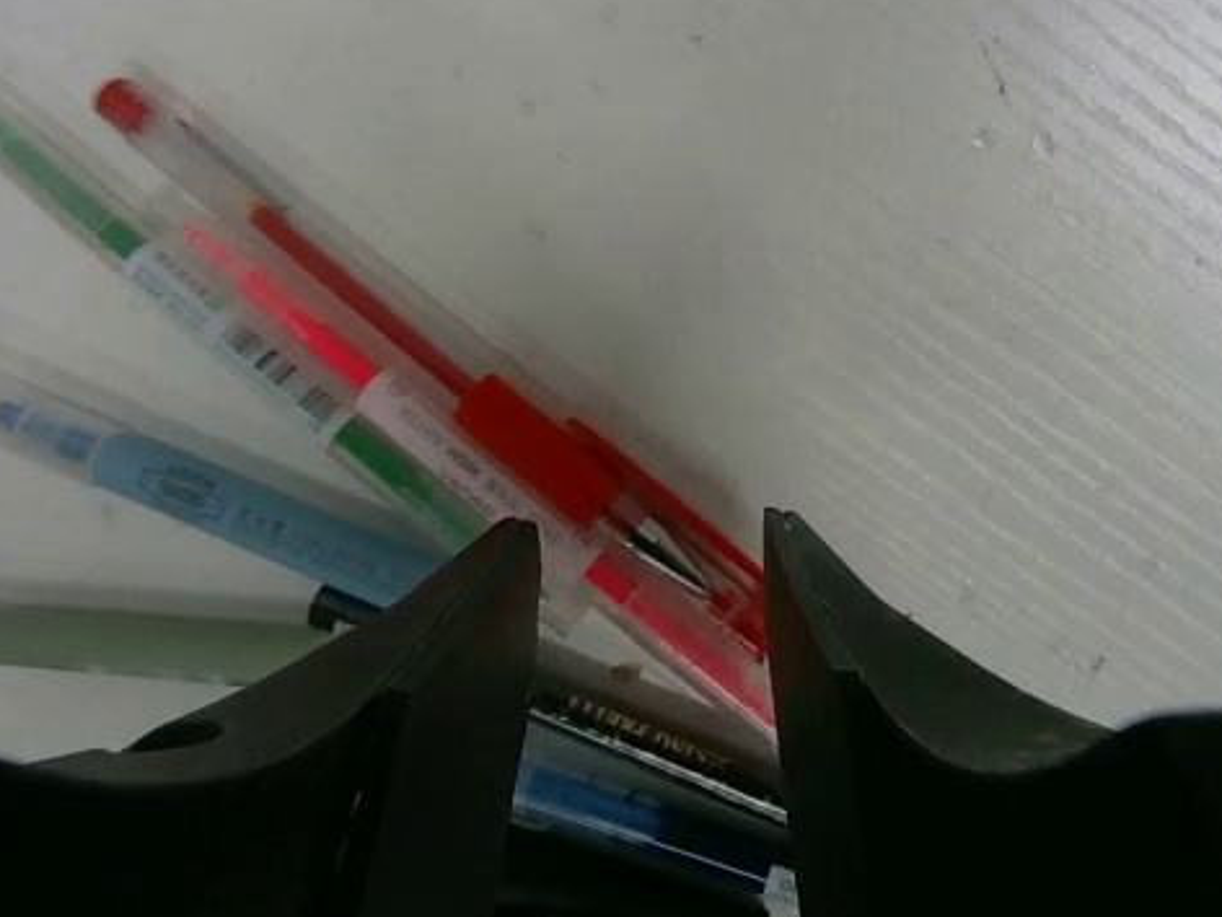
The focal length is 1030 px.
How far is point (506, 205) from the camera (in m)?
0.173
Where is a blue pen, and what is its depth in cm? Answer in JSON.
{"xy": [97, 449], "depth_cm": 19.0}
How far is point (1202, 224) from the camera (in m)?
0.153
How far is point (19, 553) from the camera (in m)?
0.204
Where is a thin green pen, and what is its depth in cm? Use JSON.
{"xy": [3, 130], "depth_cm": 18.8}
